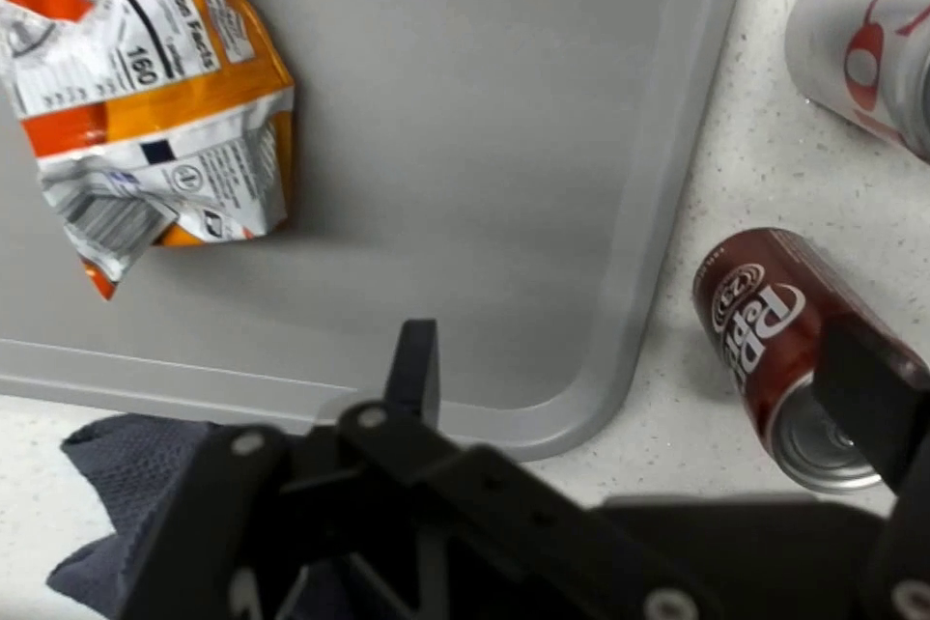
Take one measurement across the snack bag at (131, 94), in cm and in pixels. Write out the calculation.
Real size ~ 8.4 cm
Endpoints: (27, 134), (270, 43)
Size in the image = sqrt((270 - 27)**2 + (134 - 43)**2) = 259 px
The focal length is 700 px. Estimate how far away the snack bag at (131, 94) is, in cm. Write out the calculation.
Depth = focal length * real size / size in the image = 700 * 8.4 / 259 = 22.7 cm
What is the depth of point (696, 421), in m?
0.349
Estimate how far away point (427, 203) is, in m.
0.302
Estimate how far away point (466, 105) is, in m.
0.284
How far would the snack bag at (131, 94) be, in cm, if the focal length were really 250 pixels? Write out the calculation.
Depth = focal length * real size / size in the image = 250 * 8.4 / 259 = 8.1 cm
